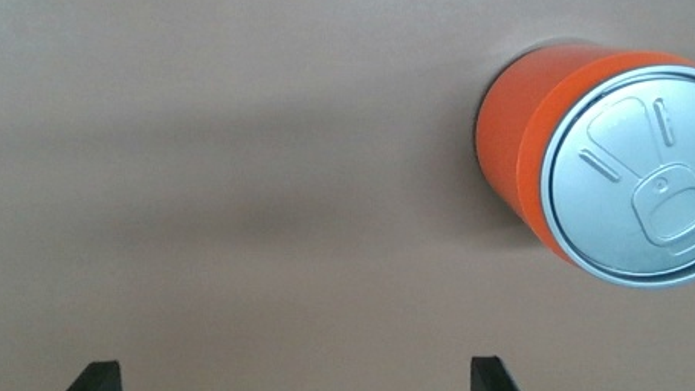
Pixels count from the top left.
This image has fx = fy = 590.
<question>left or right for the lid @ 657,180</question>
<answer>The lid @ 657,180 is positioned to the gripper's right.</answer>
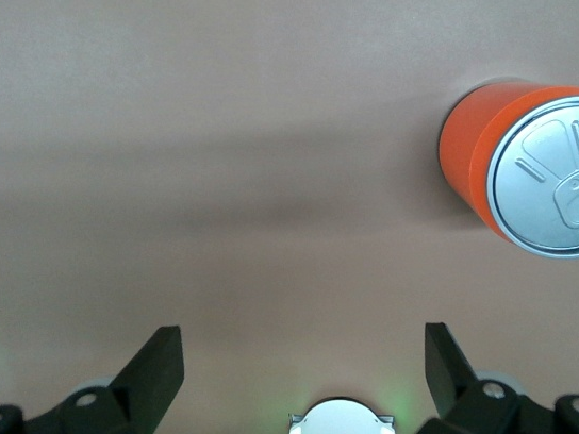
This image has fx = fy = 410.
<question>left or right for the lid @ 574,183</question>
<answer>The lid @ 574,183 is positioned to the gripper's right.</answer>
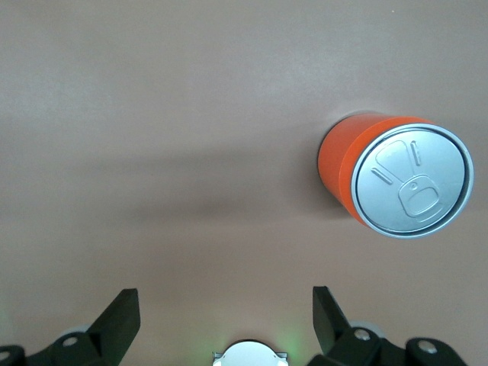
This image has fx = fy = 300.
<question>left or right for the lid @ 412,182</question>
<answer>The lid @ 412,182 is positioned to the gripper's right.</answer>
